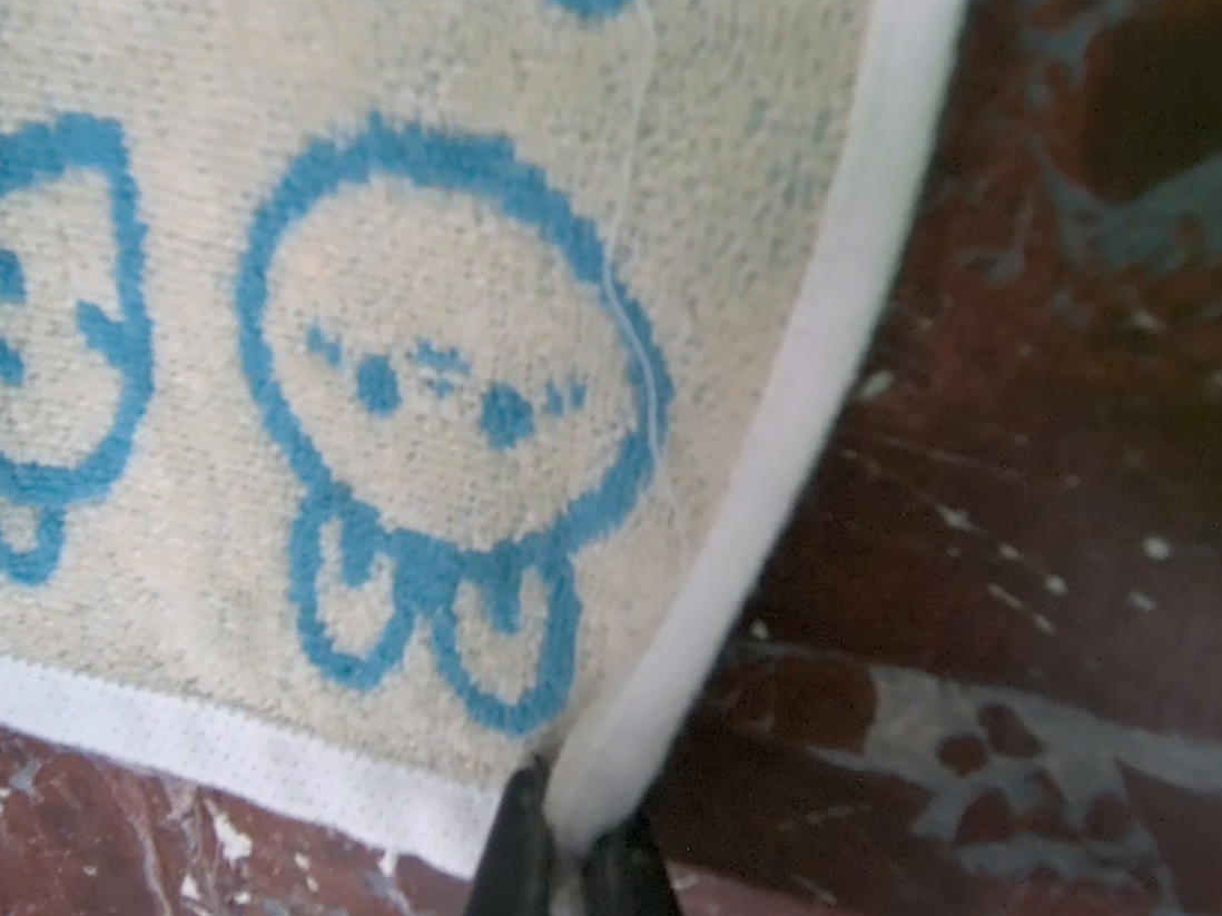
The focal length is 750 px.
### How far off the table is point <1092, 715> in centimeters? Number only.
0.0

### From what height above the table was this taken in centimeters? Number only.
7.6

